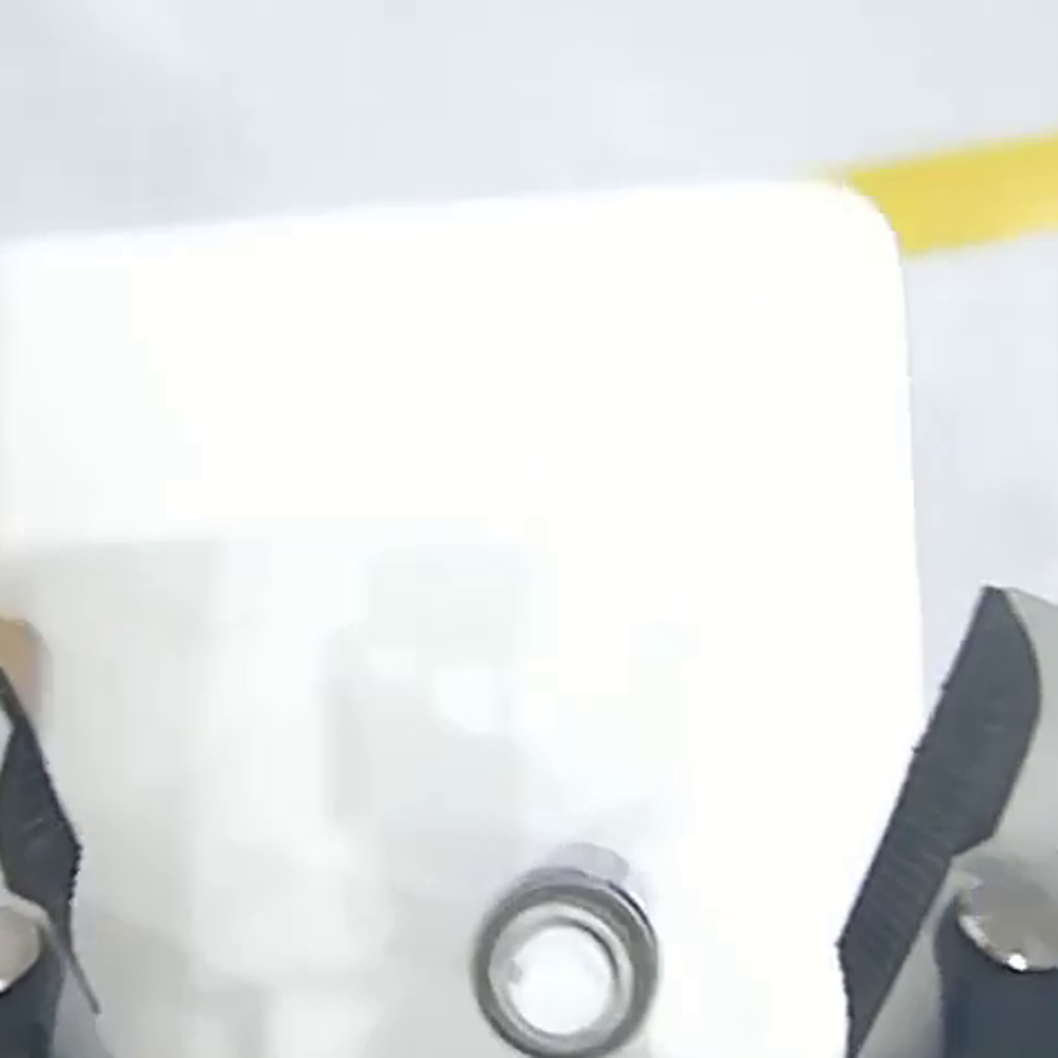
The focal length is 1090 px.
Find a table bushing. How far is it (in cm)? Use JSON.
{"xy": [574, 979], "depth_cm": 23.6}
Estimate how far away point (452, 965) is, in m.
0.34
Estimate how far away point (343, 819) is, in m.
0.34
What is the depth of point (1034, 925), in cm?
8.2
